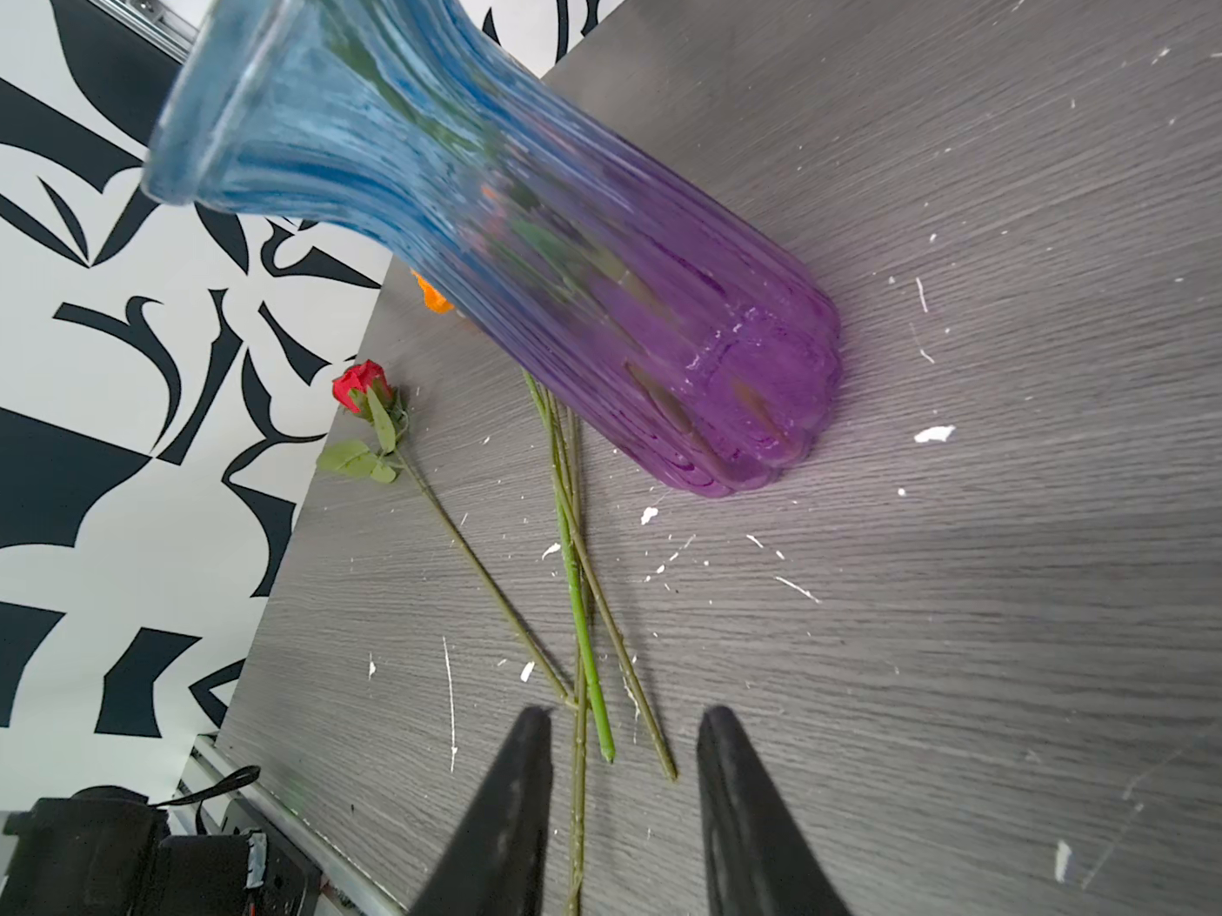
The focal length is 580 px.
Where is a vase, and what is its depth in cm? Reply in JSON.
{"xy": [349, 109], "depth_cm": 13.3}
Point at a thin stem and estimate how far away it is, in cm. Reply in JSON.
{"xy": [413, 471], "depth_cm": 51.5}
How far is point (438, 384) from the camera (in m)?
0.560
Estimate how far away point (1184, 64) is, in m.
0.197
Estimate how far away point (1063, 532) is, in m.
0.171
